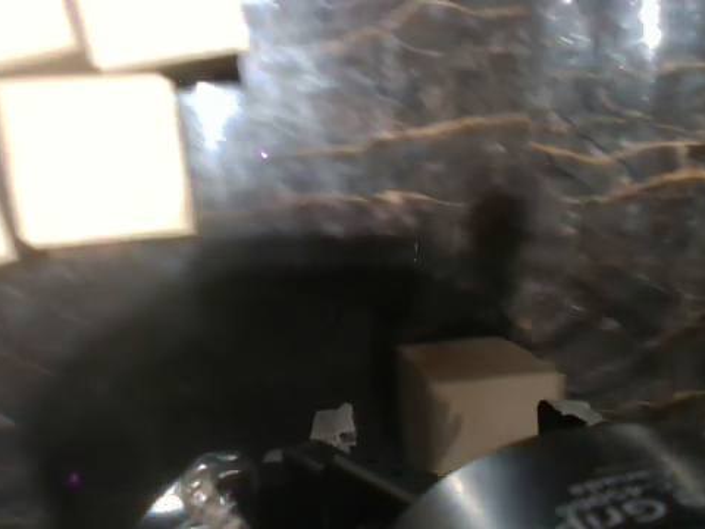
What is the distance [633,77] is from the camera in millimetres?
285

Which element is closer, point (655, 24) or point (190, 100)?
point (190, 100)

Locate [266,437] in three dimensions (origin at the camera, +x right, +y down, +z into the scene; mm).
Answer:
(-36, 72, 276)

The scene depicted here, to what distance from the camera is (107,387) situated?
25.9 cm

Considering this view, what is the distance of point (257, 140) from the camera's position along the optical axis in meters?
0.257

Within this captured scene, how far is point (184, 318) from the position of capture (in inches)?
10.29

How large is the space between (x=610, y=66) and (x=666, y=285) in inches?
3.93

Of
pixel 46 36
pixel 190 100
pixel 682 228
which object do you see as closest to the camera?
pixel 46 36

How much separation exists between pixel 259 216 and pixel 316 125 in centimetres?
4.2

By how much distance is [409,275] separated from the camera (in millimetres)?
278

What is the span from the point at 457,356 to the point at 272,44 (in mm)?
140

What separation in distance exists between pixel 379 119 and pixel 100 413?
0.161 metres

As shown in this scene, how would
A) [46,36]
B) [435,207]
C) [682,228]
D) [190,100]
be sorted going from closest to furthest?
1. [46,36]
2. [190,100]
3. [435,207]
4. [682,228]

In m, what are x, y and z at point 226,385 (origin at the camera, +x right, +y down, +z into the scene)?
(-0.051, 0.049, 0.269)

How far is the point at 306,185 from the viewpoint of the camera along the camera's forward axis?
0.263m

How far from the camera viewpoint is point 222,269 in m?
0.262

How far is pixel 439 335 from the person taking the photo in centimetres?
28.5

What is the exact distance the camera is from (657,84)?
0.287 m

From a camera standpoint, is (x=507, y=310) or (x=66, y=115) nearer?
(x=66, y=115)

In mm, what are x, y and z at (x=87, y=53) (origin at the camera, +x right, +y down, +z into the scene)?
(-79, -63, 196)

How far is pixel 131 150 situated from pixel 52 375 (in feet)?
0.346

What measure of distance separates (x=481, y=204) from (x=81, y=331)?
16.8 cm

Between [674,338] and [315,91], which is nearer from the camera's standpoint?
[315,91]
